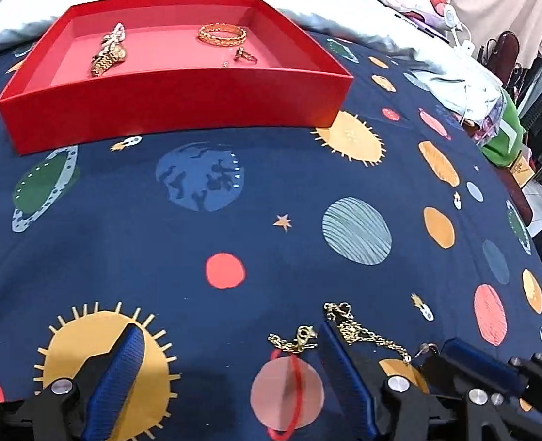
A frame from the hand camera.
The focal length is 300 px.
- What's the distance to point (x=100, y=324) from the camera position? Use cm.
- 11.4 cm.
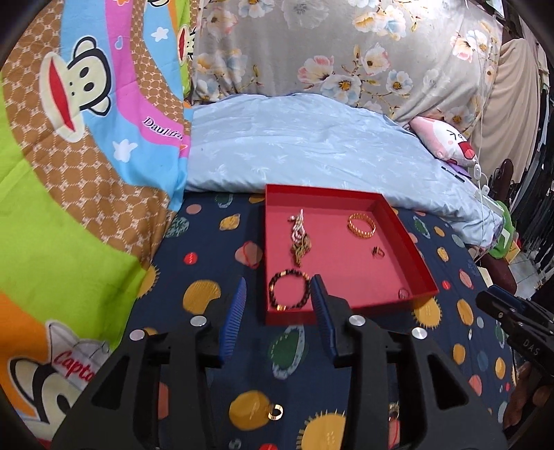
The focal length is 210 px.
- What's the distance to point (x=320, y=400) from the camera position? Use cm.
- 17.1 cm.
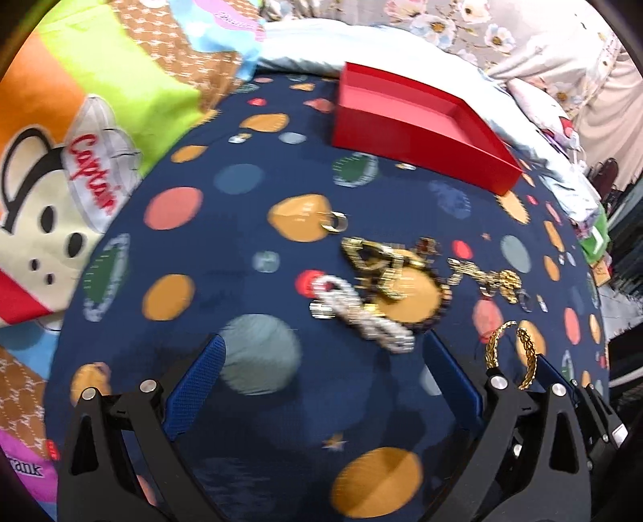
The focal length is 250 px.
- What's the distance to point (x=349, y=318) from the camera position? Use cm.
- 14.5 cm.
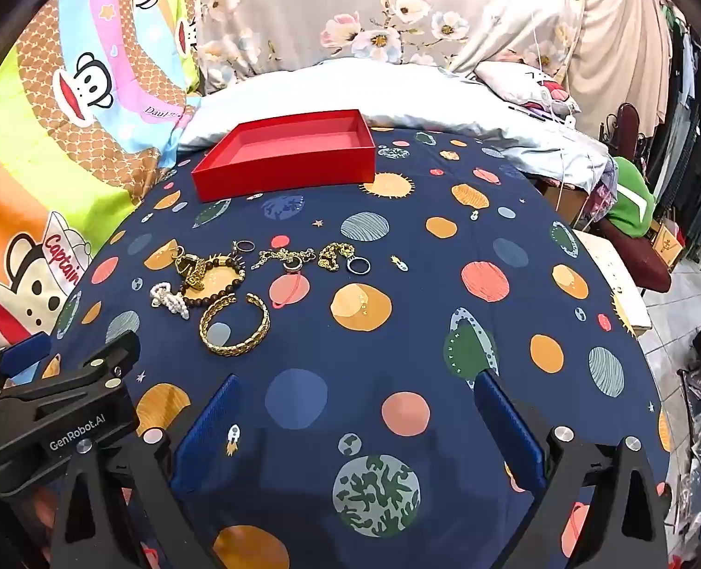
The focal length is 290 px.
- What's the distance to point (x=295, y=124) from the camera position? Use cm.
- 49.6 cm.
